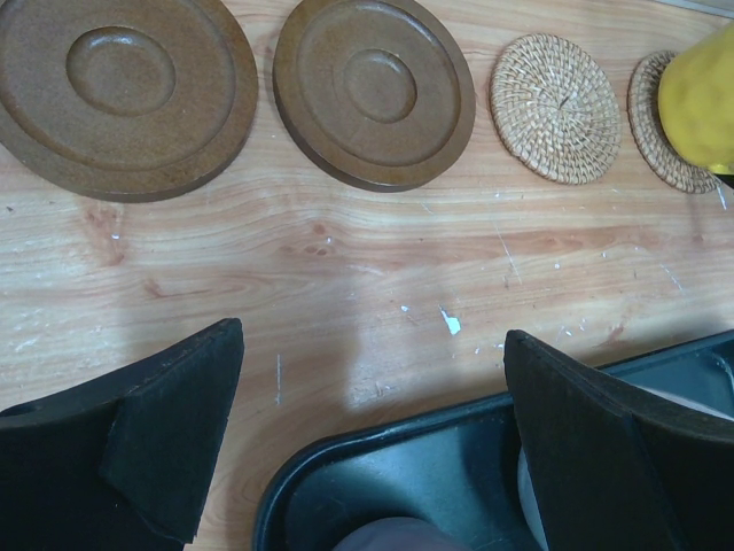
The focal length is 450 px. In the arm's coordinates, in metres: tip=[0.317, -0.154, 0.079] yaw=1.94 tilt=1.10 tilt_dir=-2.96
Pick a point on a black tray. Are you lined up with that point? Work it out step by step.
Black tray: at (439, 467)
Going straight down, the gripper lands at: (324, 344)
Error right in the picture ≈ 0.061 m
Error up in the picture ≈ -0.058 m
Picture right, in the arm's axes = (cos(yaw), sin(yaw)) = (cos(1.94), sin(1.94)) = (-0.361, 0.933)
Picture up, in the arm's axes = (-sin(yaw), cos(yaw)) = (-0.933, -0.361)
Move = error right * picture right + error up * picture up = 0.061 * (-0.361, 0.933) + (-0.058) * (-0.933, -0.361) = (0.032, 0.078) m
Target = tip + move = (0.317, -0.154) + (0.032, 0.078) = (0.349, -0.076) m
Length of the move = sqrt(0.032^2 + 0.078^2) = 0.084 m
Lined up (within 0.02 m)? 0.084 >= 0.02, so no
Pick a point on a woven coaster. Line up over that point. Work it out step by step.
Woven coaster: at (554, 103)
Going straight down, the gripper lands at: (324, 344)
Error right in the picture ≈ 0.136 m
Error up in the picture ≈ 0.151 m
Picture right, in the arm's axes = (cos(yaw), sin(yaw)) = (cos(1.94), sin(1.94)) = (-0.361, 0.933)
Picture up, in the arm's axes = (-sin(yaw), cos(yaw)) = (-0.933, -0.361)
Move = error right * picture right + error up * picture up = 0.136 * (-0.361, 0.933) + 0.151 * (-0.933, -0.361) = (-0.190, 0.072) m
Target = tip + move = (0.317, -0.154) + (-0.190, 0.072) = (0.127, -0.082) m
Length of the move = sqrt((-0.190)^2 + 0.072^2) = 0.203 m
Lined up to begin with (within 0.02 m)? 0.203 >= 0.02, so no
